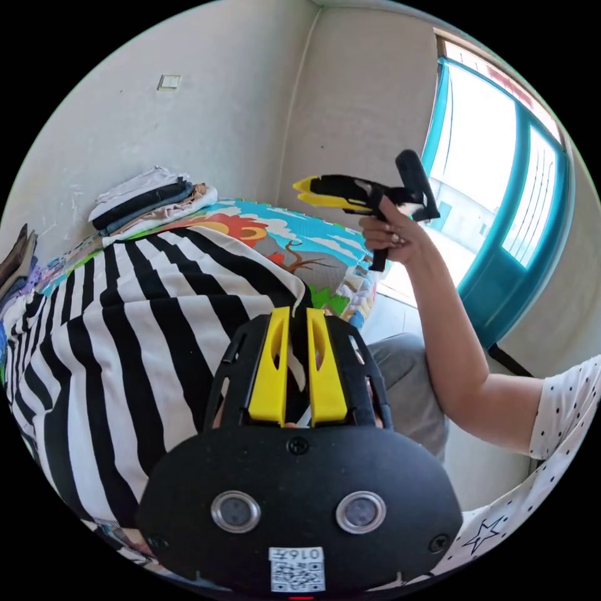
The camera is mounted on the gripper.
<question>Let me know how far beyond the spot at pixel <398, 234> the spot at pixel <277, 258> sits along the viewing direction.</question>
<answer>147 millimeters.</answer>
<question>the depth at the spot at pixel <195, 180>?</question>
<answer>The spot at pixel <195, 180> sits about 826 millimeters away.</answer>
<question>Out of the spot at pixel <237, 180> and the spot at pixel <198, 168>, which is closer in?</question>
<answer>Looks like the spot at pixel <198, 168>.</answer>
<question>What's the depth of the spot at pixel <352, 156> in this frame?</question>
<answer>I'd say 1089 millimeters.</answer>
<question>Quick one: depth of the spot at pixel <374, 157>?</question>
<answer>1017 millimeters from the camera.</answer>
